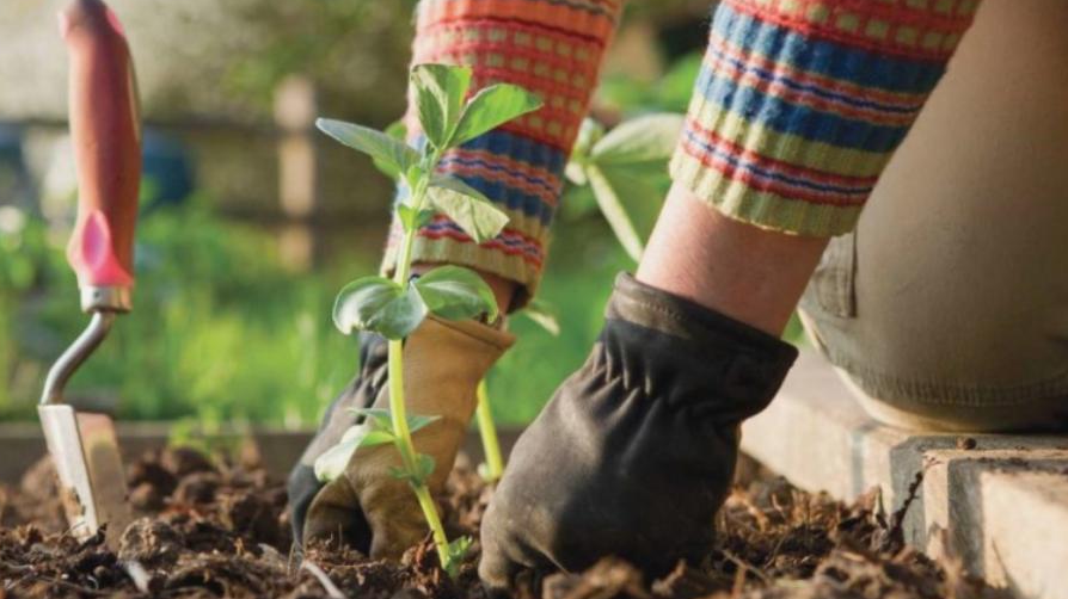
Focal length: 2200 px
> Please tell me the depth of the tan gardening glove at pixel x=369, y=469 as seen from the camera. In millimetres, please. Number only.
1073
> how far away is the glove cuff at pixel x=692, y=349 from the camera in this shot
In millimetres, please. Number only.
943
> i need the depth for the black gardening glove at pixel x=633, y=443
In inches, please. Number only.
37.4
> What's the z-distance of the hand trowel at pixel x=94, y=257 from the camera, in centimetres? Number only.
115.8
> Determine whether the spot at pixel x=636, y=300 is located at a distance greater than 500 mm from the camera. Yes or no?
Yes
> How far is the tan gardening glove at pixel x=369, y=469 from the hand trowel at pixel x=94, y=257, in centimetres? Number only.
20.2
